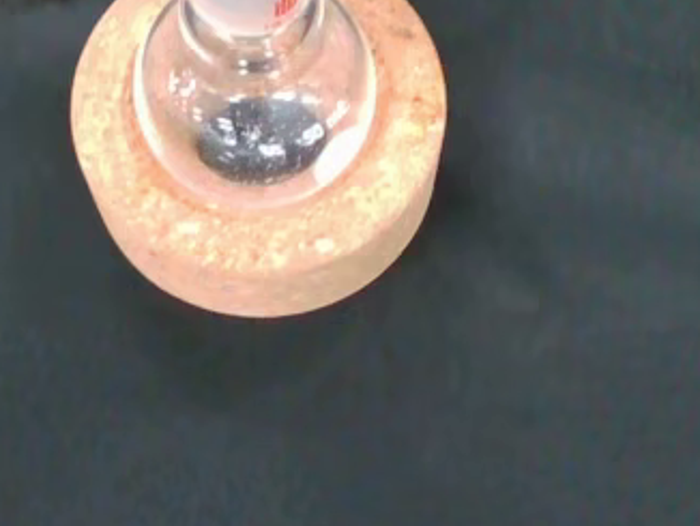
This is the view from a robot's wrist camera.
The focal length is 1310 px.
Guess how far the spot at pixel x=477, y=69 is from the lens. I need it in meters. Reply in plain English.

The z-distance from the camera to the spot at pixel x=477, y=69 is 0.314 m.

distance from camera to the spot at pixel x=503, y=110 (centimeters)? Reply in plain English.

Relative to the camera, the spot at pixel x=503, y=110 sits at a depth of 31.1 cm.

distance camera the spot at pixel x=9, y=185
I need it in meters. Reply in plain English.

The spot at pixel x=9, y=185 sits 0.299 m from the camera.

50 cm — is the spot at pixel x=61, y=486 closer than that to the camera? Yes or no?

yes

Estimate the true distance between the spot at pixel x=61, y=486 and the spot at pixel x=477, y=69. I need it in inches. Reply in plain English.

The segment joining the spot at pixel x=61, y=486 and the spot at pixel x=477, y=69 has a length of 5.4 in.

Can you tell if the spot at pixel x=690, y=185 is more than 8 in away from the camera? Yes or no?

yes

